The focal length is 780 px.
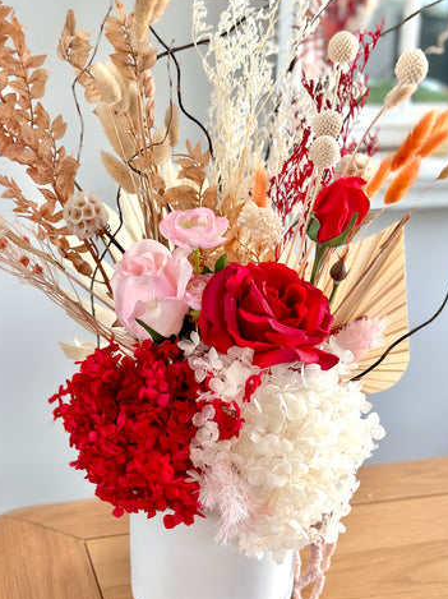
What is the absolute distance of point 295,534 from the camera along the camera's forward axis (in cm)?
66

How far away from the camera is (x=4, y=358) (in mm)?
1328

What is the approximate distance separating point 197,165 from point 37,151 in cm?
14

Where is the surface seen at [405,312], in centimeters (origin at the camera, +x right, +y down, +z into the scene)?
(19, 1, 80)

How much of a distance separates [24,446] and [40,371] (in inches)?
5.8

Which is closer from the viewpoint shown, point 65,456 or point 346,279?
point 346,279

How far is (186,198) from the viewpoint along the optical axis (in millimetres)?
693

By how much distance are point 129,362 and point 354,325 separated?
0.68 ft

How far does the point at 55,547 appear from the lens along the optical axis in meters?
0.92

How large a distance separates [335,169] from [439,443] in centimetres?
115

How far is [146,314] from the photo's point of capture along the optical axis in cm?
65

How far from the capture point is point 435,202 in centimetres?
148

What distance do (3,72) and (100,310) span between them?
0.85 ft

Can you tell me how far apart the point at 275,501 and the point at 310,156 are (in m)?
0.29

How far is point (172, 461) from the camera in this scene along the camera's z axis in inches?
25.3

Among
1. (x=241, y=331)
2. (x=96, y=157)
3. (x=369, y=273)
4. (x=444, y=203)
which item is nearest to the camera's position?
(x=241, y=331)

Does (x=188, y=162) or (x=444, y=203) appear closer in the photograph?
(x=188, y=162)

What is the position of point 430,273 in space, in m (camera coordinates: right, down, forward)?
(0.42, -0.05, 1.59)

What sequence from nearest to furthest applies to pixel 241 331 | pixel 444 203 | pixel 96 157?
pixel 241 331 < pixel 96 157 < pixel 444 203

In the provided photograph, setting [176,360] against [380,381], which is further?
[380,381]

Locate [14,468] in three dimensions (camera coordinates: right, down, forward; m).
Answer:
(-0.38, 0.30, 1.39)

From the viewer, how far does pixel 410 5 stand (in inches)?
61.8

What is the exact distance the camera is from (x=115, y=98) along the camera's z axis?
0.64 meters
